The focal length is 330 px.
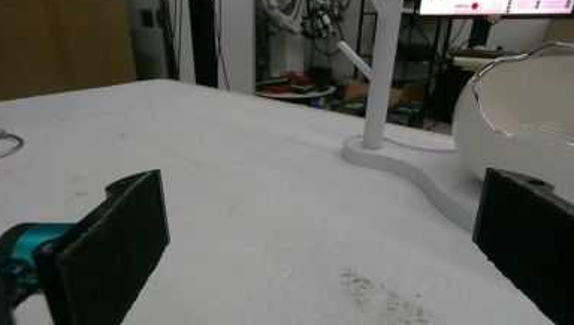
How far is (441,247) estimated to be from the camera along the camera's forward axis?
20.7cm

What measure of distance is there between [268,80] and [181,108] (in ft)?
8.894

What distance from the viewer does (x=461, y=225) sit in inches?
8.99

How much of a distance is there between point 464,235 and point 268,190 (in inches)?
5.82

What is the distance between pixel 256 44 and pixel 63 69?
5.619ft

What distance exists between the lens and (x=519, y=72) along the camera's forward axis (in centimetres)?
26.2

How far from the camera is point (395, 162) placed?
1.000 ft

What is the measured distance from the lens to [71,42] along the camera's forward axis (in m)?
1.757

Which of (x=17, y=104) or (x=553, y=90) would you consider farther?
(x=17, y=104)

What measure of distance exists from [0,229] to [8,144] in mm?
195

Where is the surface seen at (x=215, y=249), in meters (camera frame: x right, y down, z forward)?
(-0.045, 0.054, 0.202)

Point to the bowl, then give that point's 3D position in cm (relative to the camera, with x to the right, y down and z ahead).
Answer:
[537,102], at (20.5, -4.9, 26.6)

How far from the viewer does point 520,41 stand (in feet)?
8.202

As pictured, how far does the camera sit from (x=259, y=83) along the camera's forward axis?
3075 mm

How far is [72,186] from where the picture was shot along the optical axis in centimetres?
27.2

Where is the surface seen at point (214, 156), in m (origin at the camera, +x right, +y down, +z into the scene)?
(-0.075, -0.006, 0.336)

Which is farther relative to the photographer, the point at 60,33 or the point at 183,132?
the point at 60,33

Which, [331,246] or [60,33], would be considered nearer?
[331,246]
